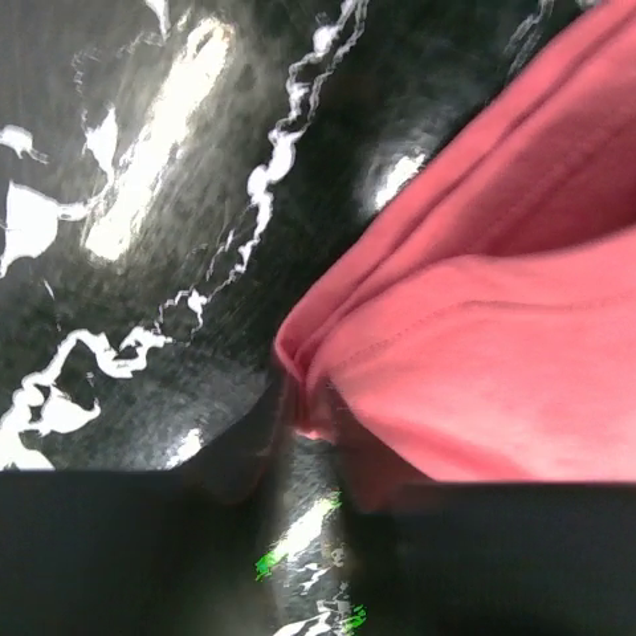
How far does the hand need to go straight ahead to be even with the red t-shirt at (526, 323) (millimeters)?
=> 6 millimeters
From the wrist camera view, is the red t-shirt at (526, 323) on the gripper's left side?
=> nope
